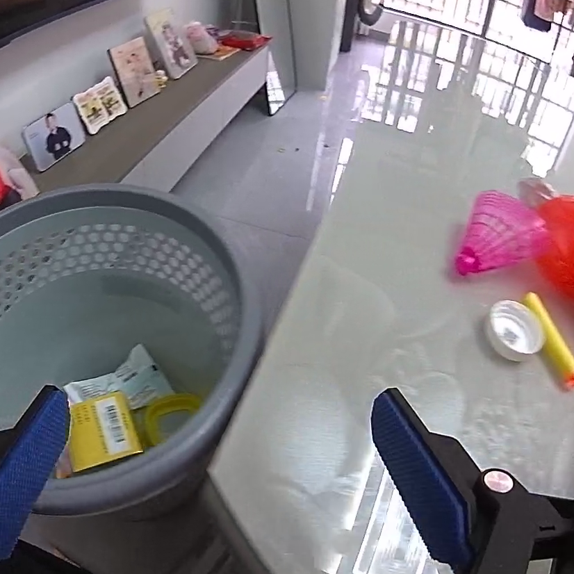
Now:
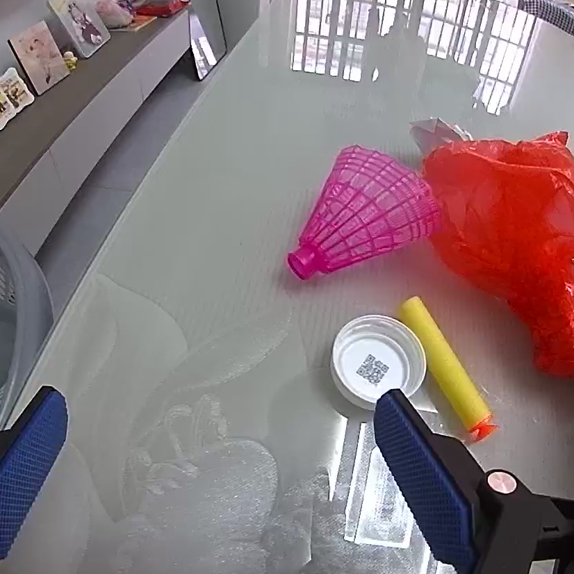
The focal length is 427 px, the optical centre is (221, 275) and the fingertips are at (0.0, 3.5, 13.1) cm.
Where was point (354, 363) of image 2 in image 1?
[499, 331]
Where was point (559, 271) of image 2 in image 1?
out of view
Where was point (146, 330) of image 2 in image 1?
[366, 297]
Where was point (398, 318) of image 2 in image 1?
[524, 305]
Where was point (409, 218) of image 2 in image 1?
[532, 241]
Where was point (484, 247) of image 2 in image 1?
out of view
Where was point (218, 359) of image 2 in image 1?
[416, 320]
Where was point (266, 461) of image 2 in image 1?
[456, 387]
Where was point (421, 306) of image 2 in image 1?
[536, 299]
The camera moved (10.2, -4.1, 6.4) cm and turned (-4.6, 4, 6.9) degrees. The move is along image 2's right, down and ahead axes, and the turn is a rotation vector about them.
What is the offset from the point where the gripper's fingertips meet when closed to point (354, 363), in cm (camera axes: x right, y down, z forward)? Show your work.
Match in image 1: (499, 331)
Lens distortion: too large to triangulate
Estimated depth ≈ 16.9 cm
Right of the camera ≈ 5.5 cm
Down from the camera ≈ 3.6 cm
From the fingertips = (right, down, depth) − fingertips = (5.5, 3.6, 16.9) − (0.0, 3.5, 13.1) = (5.5, 0.1, 3.8) cm
Would closing now pinch that exact spot? no
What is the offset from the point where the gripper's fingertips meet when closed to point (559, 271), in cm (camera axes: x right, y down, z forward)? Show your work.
Match in image 1: out of view, so can't triangulate
Estimated depth ≈ 14.6 cm
Right of the camera ≈ 15.0 cm
Down from the camera ≈ -0.2 cm
From the fingertips = (right, down, depth) − fingertips = (15.0, -0.2, 14.6) − (0.0, 3.5, 13.1) = (15.0, -3.7, 1.5) cm
Would closing now pinch that exact spot? no
